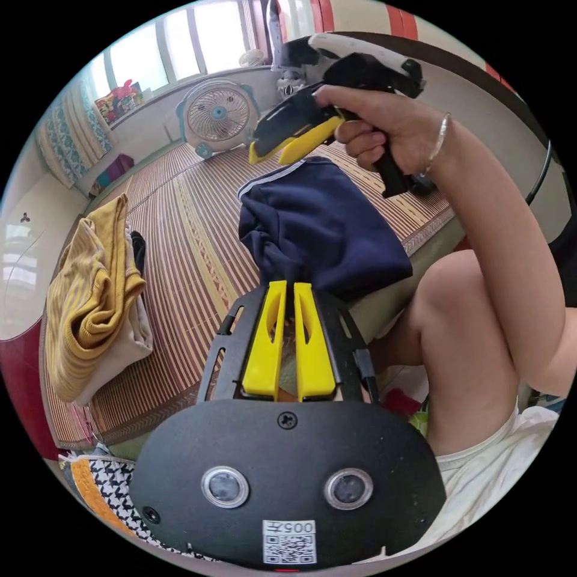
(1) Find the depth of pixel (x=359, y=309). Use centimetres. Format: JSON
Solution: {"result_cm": 25.3}
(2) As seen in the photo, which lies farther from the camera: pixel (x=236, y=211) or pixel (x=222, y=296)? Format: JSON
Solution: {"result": "pixel (x=236, y=211)"}
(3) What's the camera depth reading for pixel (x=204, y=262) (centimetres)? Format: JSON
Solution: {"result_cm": 28.8}
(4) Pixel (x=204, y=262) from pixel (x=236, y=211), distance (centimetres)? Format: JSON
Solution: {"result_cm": 13.7}
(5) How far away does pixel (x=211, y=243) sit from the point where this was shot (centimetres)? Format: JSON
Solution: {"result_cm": 30.3}
